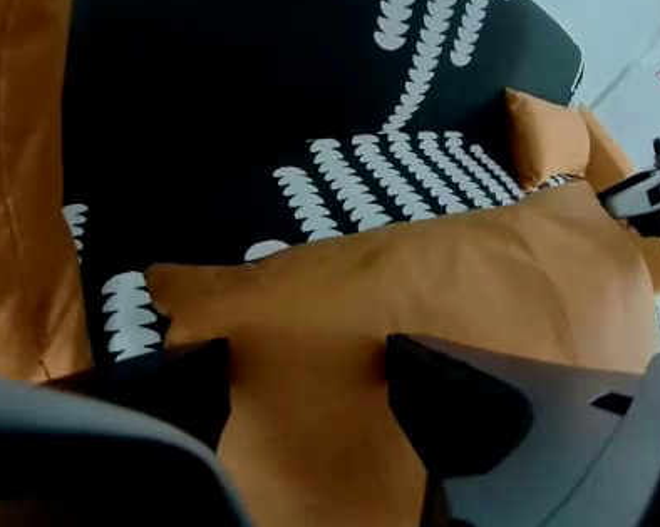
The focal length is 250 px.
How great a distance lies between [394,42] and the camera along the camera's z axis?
227mm

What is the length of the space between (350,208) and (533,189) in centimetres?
39.4

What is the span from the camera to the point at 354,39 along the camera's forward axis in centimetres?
20.9

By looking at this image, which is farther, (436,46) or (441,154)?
(441,154)

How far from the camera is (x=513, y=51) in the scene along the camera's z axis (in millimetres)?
289

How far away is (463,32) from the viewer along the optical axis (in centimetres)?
24.1

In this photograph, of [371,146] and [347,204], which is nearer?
[347,204]

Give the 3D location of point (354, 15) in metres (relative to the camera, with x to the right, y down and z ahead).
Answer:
(0.032, -0.255, 0.188)

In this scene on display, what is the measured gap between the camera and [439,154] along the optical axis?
38.0 centimetres

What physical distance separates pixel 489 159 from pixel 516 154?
0.176 feet

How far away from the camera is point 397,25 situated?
21.1 cm

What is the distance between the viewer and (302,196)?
0.258 m

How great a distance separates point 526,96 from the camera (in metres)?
0.357

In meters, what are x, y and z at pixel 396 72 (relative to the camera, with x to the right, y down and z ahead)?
(0.090, -0.237, 0.261)

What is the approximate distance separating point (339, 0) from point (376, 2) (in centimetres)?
4.5

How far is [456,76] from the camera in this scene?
29.7 cm

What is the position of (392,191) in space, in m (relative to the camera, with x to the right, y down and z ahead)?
(0.080, -0.088, 0.304)

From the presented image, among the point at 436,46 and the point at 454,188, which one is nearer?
the point at 436,46

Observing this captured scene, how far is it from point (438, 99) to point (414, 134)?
0.066 m

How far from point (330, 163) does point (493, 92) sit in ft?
1.138

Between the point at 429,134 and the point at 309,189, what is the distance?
259 mm
